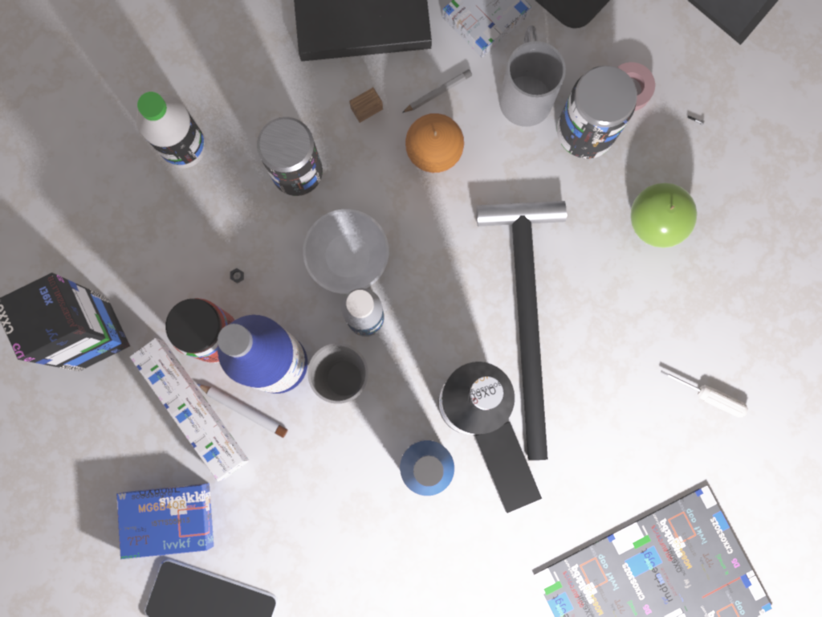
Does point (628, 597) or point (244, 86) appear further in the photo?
point (244, 86)

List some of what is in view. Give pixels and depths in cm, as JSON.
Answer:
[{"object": "block", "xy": [366, 104], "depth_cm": 123.0}, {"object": "bottle", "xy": [262, 354], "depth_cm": 99.0}]

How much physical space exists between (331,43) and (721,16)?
0.474 metres

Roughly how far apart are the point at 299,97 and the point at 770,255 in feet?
2.074

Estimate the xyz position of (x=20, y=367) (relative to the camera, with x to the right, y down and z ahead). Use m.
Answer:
(-0.486, 0.073, 1.221)

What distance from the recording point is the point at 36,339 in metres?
1.031

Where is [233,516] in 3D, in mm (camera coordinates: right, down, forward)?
(-217, 254, 1197)

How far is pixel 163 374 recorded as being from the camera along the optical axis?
3.846ft

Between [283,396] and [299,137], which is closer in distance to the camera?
[299,137]

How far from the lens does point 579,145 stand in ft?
3.950

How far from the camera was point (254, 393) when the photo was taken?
1.216 meters

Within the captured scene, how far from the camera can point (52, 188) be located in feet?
4.102

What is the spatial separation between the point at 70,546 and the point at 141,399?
0.641ft

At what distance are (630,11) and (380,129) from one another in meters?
0.362

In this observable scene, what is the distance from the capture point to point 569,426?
3.971 ft

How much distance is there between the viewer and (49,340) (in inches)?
40.59

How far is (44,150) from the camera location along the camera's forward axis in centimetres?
125.7
